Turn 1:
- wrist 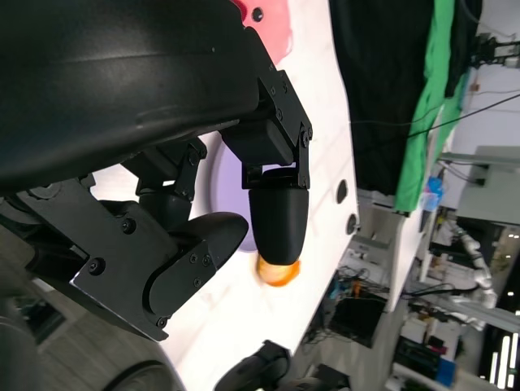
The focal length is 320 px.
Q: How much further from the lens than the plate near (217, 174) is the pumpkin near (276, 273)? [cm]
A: 13.3 cm
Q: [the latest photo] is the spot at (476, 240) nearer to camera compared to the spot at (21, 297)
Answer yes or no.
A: no
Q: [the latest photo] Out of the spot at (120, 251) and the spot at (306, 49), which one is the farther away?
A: the spot at (306, 49)
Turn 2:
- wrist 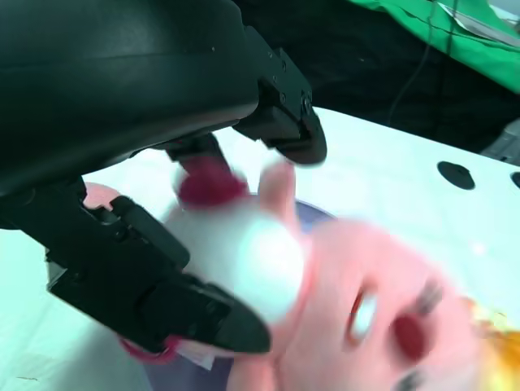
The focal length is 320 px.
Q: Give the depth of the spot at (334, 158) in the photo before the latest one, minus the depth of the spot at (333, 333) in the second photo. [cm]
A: 55.0 cm
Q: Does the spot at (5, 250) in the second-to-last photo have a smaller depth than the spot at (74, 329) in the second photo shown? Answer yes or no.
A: no
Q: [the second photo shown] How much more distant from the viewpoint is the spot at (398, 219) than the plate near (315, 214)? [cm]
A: 6.2 cm
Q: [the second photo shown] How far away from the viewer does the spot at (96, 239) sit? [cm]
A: 7.8 cm
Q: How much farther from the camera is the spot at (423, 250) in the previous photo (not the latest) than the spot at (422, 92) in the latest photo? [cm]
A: 196.5 cm
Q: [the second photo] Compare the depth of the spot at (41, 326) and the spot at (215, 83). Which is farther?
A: the spot at (41, 326)
